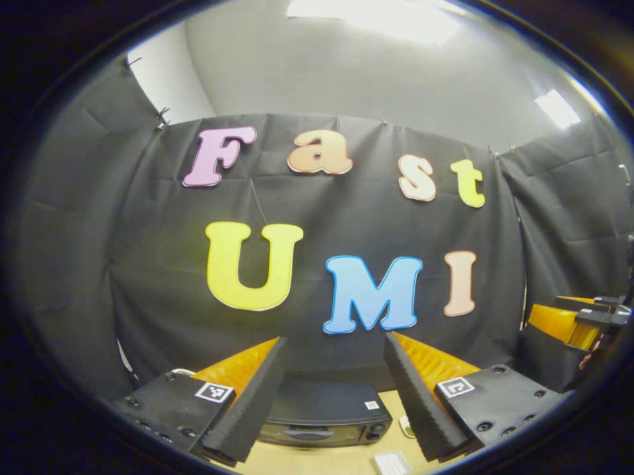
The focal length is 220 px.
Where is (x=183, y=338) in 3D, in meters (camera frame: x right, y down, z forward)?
(-0.500, 0.412, 0.578)

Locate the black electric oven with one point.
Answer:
(325,422)

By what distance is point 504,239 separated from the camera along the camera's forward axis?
60.2cm

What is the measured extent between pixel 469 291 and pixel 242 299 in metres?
0.810

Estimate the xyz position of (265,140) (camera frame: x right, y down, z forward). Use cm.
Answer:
(-18.6, -39.0, 66.5)

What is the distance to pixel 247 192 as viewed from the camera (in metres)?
0.642

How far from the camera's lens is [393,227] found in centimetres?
62.7

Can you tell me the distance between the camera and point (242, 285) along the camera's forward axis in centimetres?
61.8

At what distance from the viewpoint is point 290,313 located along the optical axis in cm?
62.7

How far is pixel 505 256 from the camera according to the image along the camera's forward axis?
0.602m

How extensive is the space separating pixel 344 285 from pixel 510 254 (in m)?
0.719

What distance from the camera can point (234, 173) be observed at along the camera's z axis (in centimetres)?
64.7

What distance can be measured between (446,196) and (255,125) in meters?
0.759

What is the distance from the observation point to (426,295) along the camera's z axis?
63.1 cm

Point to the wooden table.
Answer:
[329, 458]

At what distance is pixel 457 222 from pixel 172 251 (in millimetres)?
1021
